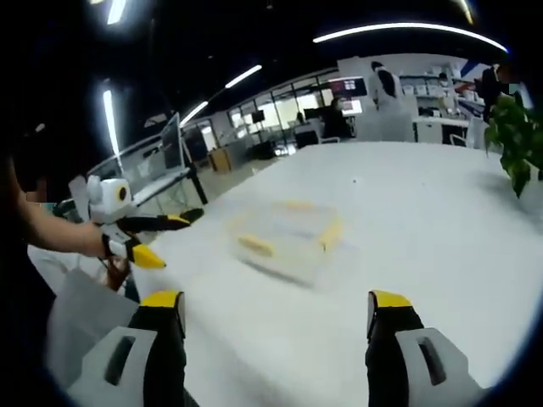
At what distance from the camera does the container seen at (284, 237) appear, in cm?
roughly 35.7 cm
Camera-to-pixel (282, 330) range, in cm?
roughly 18.7 cm
I'd like to know which is nearer the camera: pixel (294, 164) or the table seen at (424, 220).
the table seen at (424, 220)
Distance of pixel (142, 165) from the lens, in cm?
roughly 430.8 cm
Which is more close to camera, pixel (169, 284) or pixel (271, 131)?
pixel (169, 284)
Quick one: depth of pixel (140, 286), in cm?
roughly 31.7 cm
If I'm looking through this camera, how far away is pixel (323, 268), in cm?
roughly 25.9 cm
